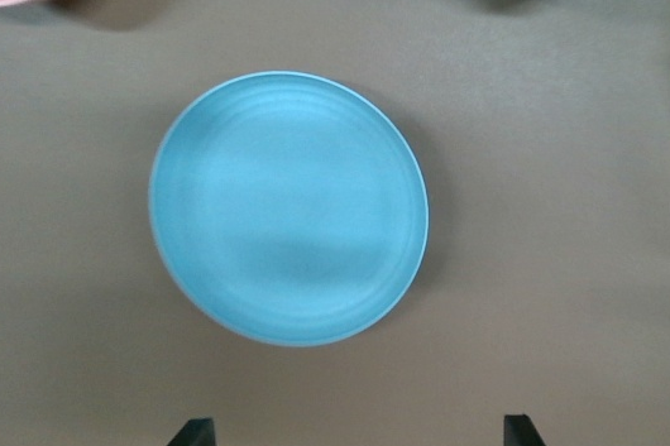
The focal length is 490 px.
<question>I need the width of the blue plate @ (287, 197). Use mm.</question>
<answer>About 201 mm across.</answer>
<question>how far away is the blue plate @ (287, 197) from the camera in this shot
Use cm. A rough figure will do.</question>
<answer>36 cm, roughly.</answer>
